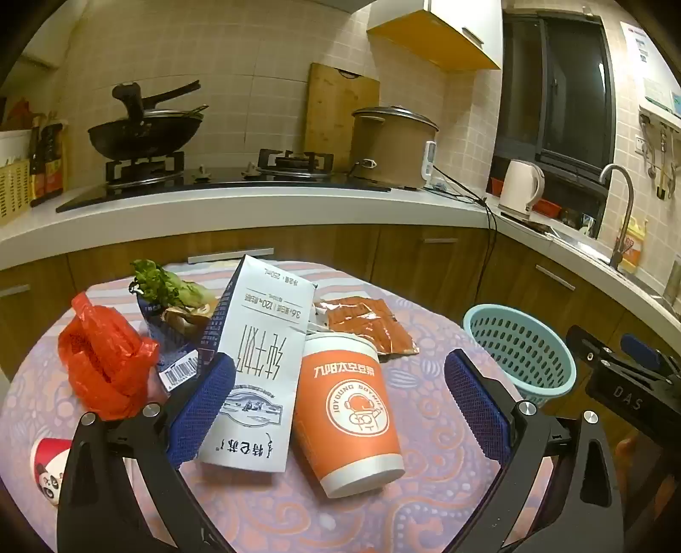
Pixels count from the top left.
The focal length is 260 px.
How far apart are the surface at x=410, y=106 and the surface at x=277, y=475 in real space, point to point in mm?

1358 millimetres.

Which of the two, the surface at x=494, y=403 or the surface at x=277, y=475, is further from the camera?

The surface at x=277, y=475.

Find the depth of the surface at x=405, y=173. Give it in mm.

689 millimetres.

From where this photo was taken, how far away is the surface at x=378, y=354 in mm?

251 millimetres.

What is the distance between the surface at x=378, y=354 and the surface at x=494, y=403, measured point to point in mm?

185 millimetres.

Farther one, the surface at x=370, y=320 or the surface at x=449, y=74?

The surface at x=449, y=74.

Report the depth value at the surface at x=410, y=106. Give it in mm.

1014 millimetres.

